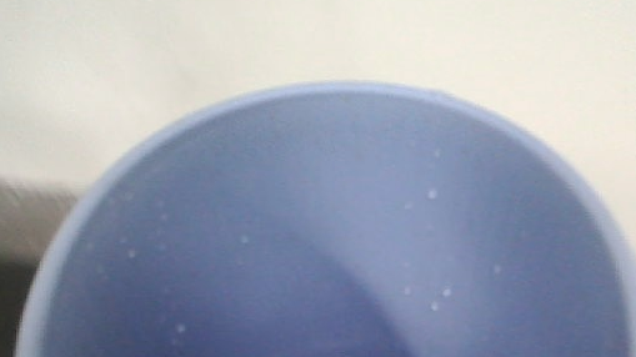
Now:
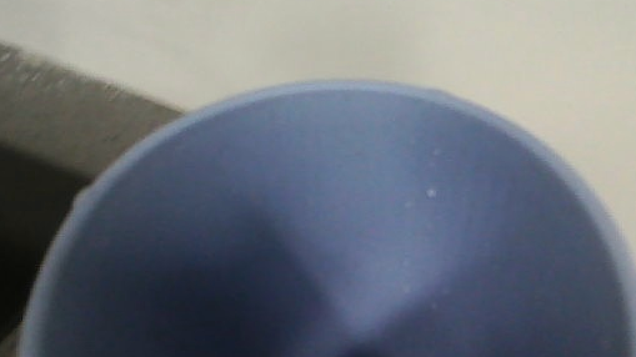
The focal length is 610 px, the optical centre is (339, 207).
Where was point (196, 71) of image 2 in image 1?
hidden
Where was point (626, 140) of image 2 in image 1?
[599, 141]
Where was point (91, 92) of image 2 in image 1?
hidden
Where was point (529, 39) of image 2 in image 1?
[485, 76]
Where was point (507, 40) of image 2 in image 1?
[467, 81]
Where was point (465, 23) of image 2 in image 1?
[427, 76]
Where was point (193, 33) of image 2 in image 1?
hidden
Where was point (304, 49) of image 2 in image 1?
hidden
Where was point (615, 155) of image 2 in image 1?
[594, 157]
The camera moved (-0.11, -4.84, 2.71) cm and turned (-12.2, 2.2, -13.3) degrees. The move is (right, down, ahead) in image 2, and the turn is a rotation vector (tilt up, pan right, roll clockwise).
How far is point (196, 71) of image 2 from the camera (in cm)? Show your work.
Match in image 1: hidden, so can't triangulate
Depth ≈ 42.3 cm
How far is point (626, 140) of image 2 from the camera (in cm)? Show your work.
Match in image 1: (599, 141)
Lens distortion: small
Without the rotation = (599, 141) rotated by (12.2, -2.2, 13.3) degrees = (604, 70)
Shift in y = 70 − 140 = -70 px
Pixels from centre = 70 − 207 = -137 px
Depth = (focal length × move down − pixels from centre × move ahead) / shift = (610 × (-4.84) − (-137) × 2.71) / (-70) = (-2952.4 − (-371.27)) / (-70) = -2581.13 / (-70) = 36.9 cm
